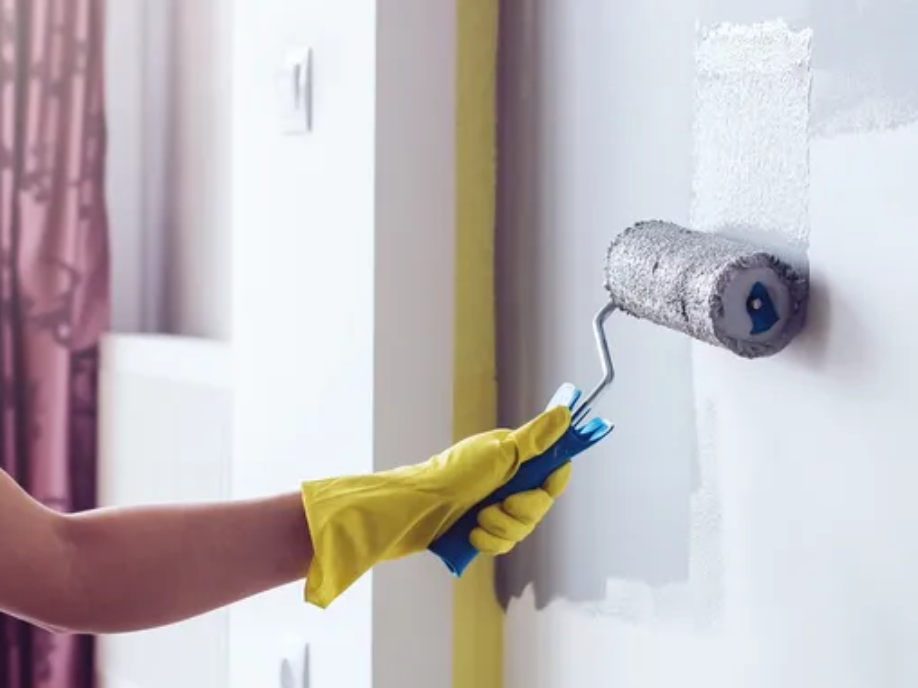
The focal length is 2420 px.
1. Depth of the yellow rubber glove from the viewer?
1.78 metres
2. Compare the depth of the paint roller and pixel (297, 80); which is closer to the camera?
The paint roller
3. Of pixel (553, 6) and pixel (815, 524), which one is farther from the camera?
Pixel (553, 6)
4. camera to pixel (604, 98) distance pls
2.00 metres
